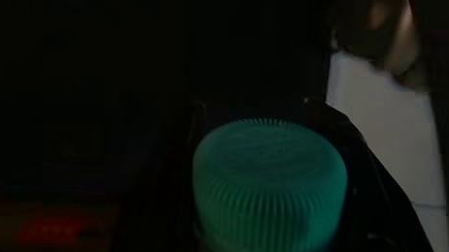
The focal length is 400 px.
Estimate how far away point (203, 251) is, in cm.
7.0
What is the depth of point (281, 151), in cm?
7.2
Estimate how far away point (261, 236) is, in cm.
6.3
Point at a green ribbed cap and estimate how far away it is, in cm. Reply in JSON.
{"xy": [271, 178], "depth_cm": 6.6}
